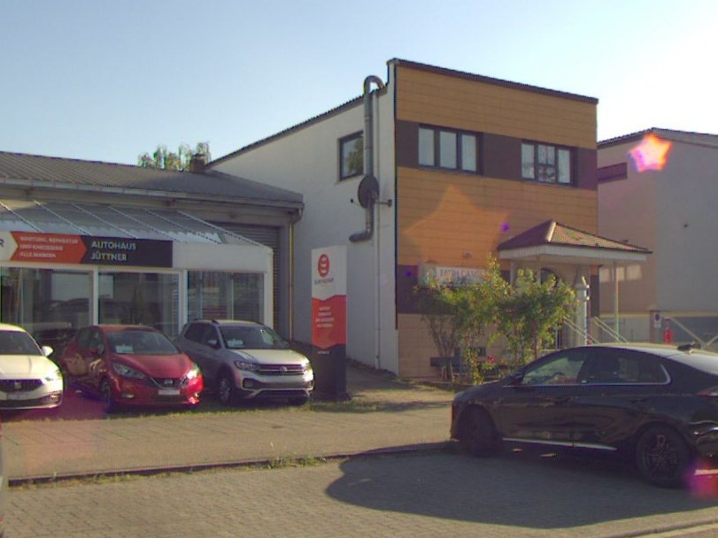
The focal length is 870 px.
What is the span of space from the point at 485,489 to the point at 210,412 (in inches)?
289

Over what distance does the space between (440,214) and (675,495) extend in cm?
1724

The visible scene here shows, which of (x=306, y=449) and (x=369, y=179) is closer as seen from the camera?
(x=306, y=449)

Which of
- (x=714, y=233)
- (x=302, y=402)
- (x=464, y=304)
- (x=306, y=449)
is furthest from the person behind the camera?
(x=714, y=233)

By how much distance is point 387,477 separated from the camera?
9377 millimetres

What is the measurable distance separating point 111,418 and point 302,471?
529 centimetres

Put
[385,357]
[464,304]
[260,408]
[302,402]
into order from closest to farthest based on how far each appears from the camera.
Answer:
[260,408], [302,402], [464,304], [385,357]

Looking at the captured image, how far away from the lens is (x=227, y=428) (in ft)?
42.5

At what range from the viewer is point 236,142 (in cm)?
3232

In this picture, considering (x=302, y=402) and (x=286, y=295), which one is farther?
(x=286, y=295)

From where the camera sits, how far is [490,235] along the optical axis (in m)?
26.6

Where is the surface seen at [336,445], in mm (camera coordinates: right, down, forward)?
(-308, 2230, 11345)

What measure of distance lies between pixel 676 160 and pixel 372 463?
1197 inches

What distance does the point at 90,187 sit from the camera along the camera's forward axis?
2493 cm

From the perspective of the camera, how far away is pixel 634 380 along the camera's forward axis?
9.57 metres

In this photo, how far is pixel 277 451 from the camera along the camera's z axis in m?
10.6

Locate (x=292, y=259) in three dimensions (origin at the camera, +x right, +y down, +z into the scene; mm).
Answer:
(-2267, -298, 29072)

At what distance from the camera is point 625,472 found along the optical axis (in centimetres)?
1001

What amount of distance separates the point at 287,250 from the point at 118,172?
20.7ft

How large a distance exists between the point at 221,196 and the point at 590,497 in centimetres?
2039

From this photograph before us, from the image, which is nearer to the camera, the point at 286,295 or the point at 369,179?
the point at 369,179

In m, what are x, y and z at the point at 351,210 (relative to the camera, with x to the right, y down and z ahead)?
(-0.25, -1.68, 26.16)

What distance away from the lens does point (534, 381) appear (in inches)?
424
